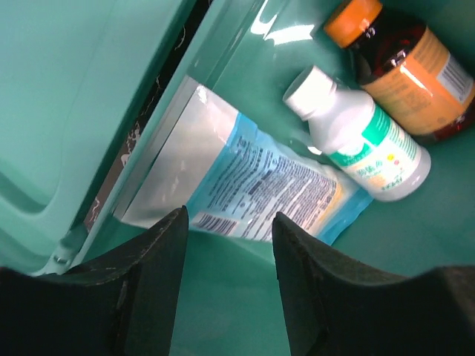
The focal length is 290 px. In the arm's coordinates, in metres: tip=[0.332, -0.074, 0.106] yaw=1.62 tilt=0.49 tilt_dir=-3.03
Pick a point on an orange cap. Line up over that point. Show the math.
Orange cap: pixel (353, 16)
Spot straight below the gripper: (231, 193)
Gap right in the picture ≈ 0.066 m
Gap up in the picture ≈ 0.096 m
Picture right, in the arm's axes = (cos(yaw), sin(yaw)) = (cos(1.62), sin(1.62)) = (-0.049, 0.999)
Picture up, in the arm's axes = (-sin(yaw), cos(yaw)) = (-0.999, -0.049)
Move = gap right * picture right + gap up * picture up = 0.066 * (-0.049, 0.999) + 0.096 * (-0.999, -0.049) = (-0.099, 0.061) m
Goal = tip + move = (0.332, -0.074) + (-0.099, 0.061) = (0.233, -0.013) m
Length of the move = sqrt((-0.099)^2 + 0.061^2) = 0.116 m
Lined up already (within 0.02 m)? 0.116 >= 0.02, so no
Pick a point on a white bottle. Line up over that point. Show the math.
White bottle: pixel (352, 130)
Spot straight below the gripper: (231, 193)
Gap right in the picture ≈ 0.071 m
Gap up in the picture ≈ 0.037 m
Picture right, in the arm's axes = (cos(yaw), sin(yaw)) = (cos(1.62), sin(1.62)) = (-0.049, 0.999)
Picture up, in the arm's axes = (-sin(yaw), cos(yaw)) = (-0.999, -0.049)
Move = gap right * picture right + gap up * picture up = 0.071 * (-0.049, 0.999) + 0.037 * (-0.999, -0.049) = (-0.040, 0.069) m
Goal = tip + move = (0.332, -0.074) + (-0.040, 0.069) = (0.292, -0.005) m
Length of the move = sqrt((-0.040)^2 + 0.069^2) = 0.080 m
Lined up already (within 0.02 m)? 0.080 >= 0.02, so no
